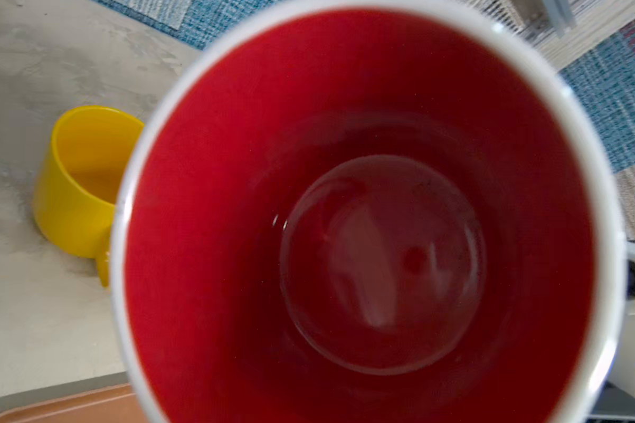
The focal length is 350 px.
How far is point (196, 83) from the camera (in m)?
0.064
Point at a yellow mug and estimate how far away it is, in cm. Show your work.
Location: (95, 133)
Opposite edges: (68, 252), (100, 106)
Apparent span = sqrt((100 - 68)^2 + (252 - 106)^2) = 149 px
Real span: about 11.1 cm
Distance from the camera = focal length * real span / apparent span = 350 * 11.1 / 149 = 26.1 cm
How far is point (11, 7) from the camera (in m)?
0.345
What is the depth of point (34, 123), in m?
0.323
